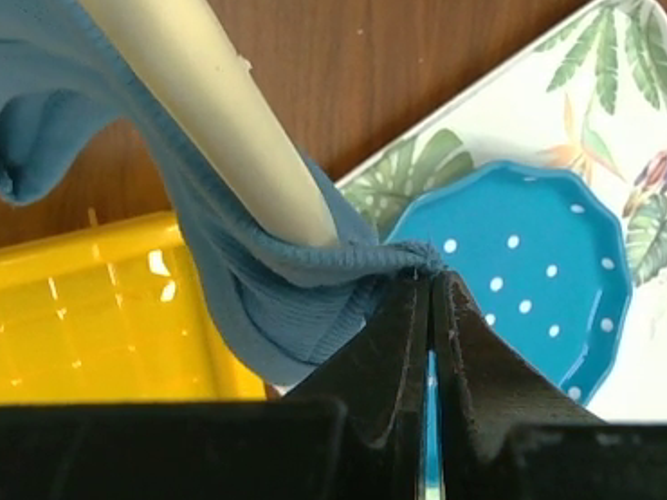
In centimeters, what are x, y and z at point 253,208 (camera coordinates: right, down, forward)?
(-1.5, -0.8, 13.9)

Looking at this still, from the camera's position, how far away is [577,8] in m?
0.39

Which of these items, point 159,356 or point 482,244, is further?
point 482,244

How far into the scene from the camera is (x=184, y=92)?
0.12 m

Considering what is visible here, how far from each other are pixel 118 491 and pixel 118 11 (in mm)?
94

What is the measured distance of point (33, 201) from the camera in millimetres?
326

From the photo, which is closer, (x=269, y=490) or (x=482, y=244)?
(x=269, y=490)

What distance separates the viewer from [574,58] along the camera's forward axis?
1.289 ft

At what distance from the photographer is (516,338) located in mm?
425

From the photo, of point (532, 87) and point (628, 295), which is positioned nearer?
point (532, 87)

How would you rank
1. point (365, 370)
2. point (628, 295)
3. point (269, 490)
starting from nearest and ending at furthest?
point (269, 490)
point (365, 370)
point (628, 295)

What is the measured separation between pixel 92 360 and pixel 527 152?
253mm

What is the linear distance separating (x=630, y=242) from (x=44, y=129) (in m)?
0.35

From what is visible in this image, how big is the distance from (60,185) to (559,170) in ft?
0.82

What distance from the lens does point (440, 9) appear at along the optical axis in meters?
0.36

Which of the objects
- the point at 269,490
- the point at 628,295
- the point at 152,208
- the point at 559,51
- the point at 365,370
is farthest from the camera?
the point at 628,295

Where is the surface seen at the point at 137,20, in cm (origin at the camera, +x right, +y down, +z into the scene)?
(-3.0, -3.6, 11.3)

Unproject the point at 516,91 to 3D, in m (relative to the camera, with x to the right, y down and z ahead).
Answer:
(0.103, -0.089, 0.385)

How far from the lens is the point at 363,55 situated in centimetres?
35.4

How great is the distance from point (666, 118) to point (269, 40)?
26.3 centimetres

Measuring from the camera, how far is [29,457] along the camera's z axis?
36 millimetres

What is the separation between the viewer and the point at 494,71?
1.181ft

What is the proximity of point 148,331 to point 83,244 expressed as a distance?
0.09m
